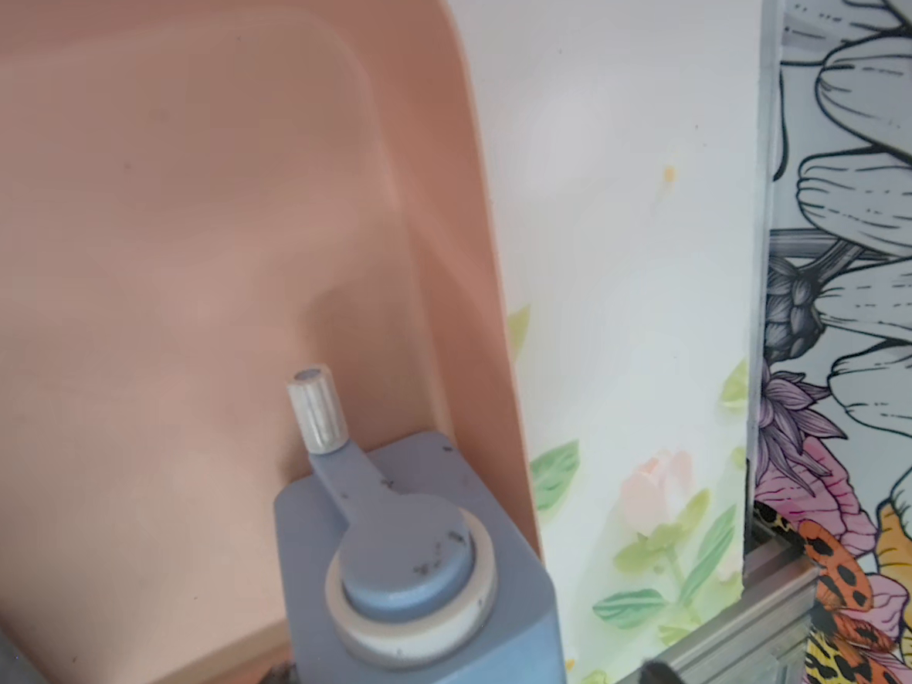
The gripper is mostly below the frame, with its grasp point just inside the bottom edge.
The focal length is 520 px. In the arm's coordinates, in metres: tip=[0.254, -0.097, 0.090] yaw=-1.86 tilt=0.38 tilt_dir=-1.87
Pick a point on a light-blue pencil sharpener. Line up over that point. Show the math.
Light-blue pencil sharpener: pixel (422, 614)
Where the gripper would land: (461, 656)
Error right in the picture ≈ -0.005 m
Error up in the picture ≈ 0.007 m
Picture right, in the arm's axes = (cos(yaw), sin(yaw)) = (cos(-1.86), sin(-1.86)) = (-0.285, -0.958)
Picture up, in the arm's axes = (-sin(yaw), cos(yaw)) = (0.958, -0.285)
Move = error right × picture right + error up × picture up = -0.005 × (-0.285, -0.958) + 0.007 × (0.958, -0.285) = (0.008, 0.003) m
Goal = tip + move = (0.254, -0.097) + (0.008, 0.003) = (0.262, -0.094) m
Distance to move = √(0.008² + 0.003²) = 0.009 m
Lined up already (within 0.02 m)? 0.009 < 0.02, so yes
